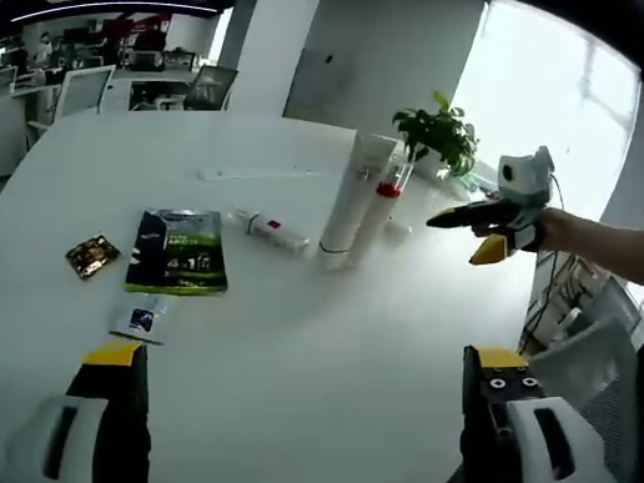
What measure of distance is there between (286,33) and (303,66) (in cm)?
102.0

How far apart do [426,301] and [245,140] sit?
0.62m

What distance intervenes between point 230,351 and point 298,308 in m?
0.09

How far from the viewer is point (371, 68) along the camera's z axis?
8.363ft

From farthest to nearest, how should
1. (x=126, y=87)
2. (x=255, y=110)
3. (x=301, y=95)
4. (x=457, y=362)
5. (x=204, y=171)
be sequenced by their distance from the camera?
(x=301, y=95) → (x=255, y=110) → (x=126, y=87) → (x=204, y=171) → (x=457, y=362)

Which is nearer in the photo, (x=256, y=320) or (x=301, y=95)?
(x=256, y=320)

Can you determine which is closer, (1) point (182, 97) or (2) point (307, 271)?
(2) point (307, 271)

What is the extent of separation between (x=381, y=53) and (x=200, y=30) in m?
3.72

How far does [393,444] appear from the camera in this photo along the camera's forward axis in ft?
0.60

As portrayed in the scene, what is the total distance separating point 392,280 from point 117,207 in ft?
1.42

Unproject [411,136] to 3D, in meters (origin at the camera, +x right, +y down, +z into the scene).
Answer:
(0.360, -0.412, 0.950)

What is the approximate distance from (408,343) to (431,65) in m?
2.81

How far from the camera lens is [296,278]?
32.4 centimetres

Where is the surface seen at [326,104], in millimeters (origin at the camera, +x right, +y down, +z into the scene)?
(75, -1776, 3099)

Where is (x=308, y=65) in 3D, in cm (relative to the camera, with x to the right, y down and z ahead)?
(-15.3, -246.0, 310.5)

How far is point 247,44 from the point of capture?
6.733ft

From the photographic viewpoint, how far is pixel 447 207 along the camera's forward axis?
78.3 centimetres

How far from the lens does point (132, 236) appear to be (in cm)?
27.7

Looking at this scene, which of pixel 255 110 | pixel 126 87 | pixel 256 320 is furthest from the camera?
pixel 255 110

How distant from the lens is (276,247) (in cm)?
35.8

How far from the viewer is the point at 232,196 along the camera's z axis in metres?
0.43

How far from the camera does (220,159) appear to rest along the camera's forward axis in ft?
1.76
